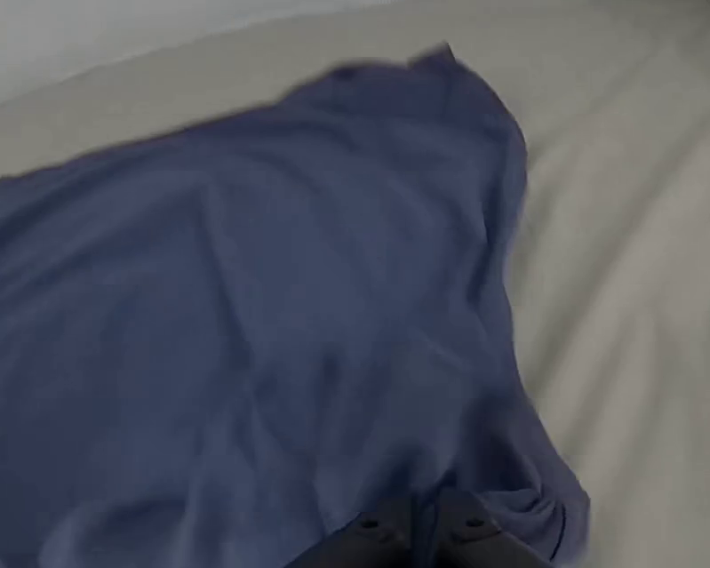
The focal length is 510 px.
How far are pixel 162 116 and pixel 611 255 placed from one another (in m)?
0.499

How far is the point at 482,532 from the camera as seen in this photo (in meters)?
0.086

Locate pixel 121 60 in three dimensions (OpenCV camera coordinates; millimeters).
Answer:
(-456, -416, 846)

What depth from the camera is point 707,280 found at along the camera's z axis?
0.240 meters

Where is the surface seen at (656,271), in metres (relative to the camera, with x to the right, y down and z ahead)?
(0.171, -0.007, 0.252)

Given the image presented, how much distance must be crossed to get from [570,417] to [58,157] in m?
0.595

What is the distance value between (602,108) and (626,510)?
1.149 ft

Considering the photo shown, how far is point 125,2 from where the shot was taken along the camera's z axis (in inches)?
35.98

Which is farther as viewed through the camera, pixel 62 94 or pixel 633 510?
pixel 62 94

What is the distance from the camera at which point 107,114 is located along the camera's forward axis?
603 millimetres

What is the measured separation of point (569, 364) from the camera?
225 mm

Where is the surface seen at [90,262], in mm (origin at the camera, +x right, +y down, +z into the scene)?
(-155, -12, 271)

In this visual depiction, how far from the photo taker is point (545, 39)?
0.542 metres

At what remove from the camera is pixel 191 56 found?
0.735 m

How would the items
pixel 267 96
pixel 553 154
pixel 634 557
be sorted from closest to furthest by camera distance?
pixel 634 557
pixel 553 154
pixel 267 96

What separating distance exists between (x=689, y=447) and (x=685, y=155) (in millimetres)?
251

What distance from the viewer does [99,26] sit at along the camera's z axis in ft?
3.095

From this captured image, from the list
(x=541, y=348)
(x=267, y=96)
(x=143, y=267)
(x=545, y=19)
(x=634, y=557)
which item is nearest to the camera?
(x=634, y=557)

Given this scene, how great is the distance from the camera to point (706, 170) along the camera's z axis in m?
0.308

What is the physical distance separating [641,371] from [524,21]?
577mm

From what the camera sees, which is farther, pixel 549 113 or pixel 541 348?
pixel 549 113

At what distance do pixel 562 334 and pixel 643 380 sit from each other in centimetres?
4.8

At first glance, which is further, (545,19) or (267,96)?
(545,19)
